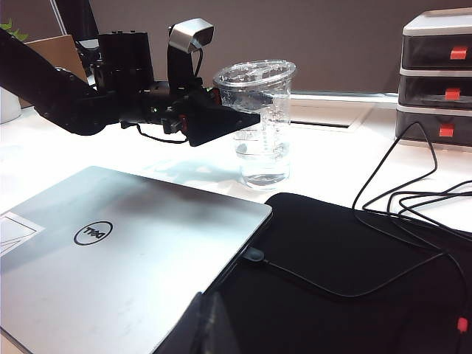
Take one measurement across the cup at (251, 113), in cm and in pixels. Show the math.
True size ~ 15.3 cm
Opposite edges: (247, 185), (255, 61)
Apparent size = sqrt((255 - 247)**2 + (185 - 61)**2) = 124 px
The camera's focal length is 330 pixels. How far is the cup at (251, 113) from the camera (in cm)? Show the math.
Distance = focal length * true size / apparent size = 330 * 15.3 / 124 = 40.7 cm
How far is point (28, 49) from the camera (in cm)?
36.1
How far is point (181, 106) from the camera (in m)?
0.369
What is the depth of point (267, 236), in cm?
34.0
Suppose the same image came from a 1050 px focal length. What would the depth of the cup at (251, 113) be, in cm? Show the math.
Distance = focal length * true size / apparent size = 1050 * 15.3 / 124 = 129.6 cm
